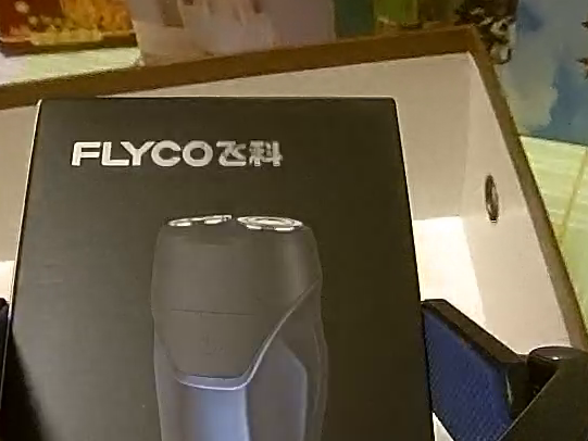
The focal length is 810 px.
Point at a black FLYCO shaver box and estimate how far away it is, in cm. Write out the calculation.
Location: (216, 323)
Opposite edges: (13, 316), (420, 328)
Size in the image = √((420 - 13)² + (328 - 316)²) = 407 px
Actual size ≈ 6.8 cm
Distance = focal length × actual size / size in the image = 810 × 6.8 / 407 = 13.5 cm
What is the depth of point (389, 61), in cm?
32.8
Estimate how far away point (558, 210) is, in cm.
38.6
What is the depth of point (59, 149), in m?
0.151
